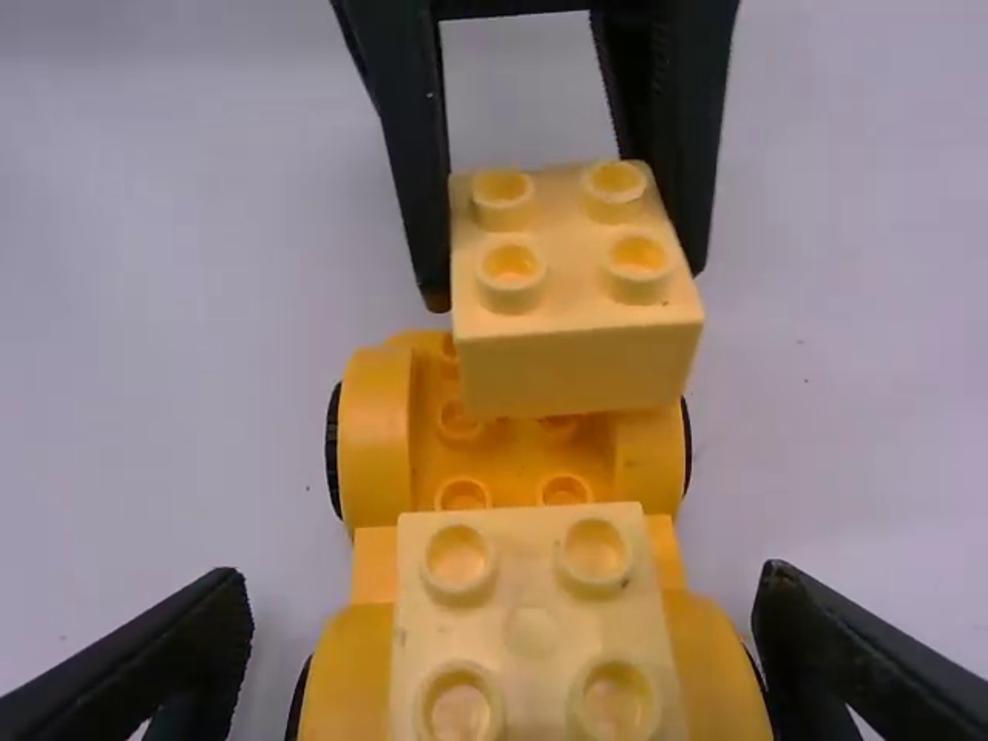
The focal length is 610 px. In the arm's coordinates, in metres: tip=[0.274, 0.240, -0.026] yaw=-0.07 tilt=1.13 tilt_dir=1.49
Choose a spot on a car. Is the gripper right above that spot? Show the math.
Car: at (377, 448)
Going straight down, the gripper lands at: (500, 599)
Offset right in the image ≈ -0.019 m
Offset up in the image ≈ 0.019 m
Image right, in the arm's axes = (cos(yaw), sin(yaw)) = (cos(-0.07), sin(-0.07)) = (0.998, -0.070)
Image up, in the arm's axes = (-sin(yaw), cos(yaw)) = (0.070, 0.998)
Move = offset right · image right + offset up · image up = -0.019 · (0.998, -0.070) + 0.019 · (0.070, 0.998) = (-0.018, 0.020) m
Goal = tip + move = (0.274, 0.240) + (-0.018, 0.020) = (0.256, 0.260) m
Distance to move = √((-0.018)² + 0.020²) = 0.027 m
Lined up (within 0.02 m)? 0.027 ≥ 0.02, so no
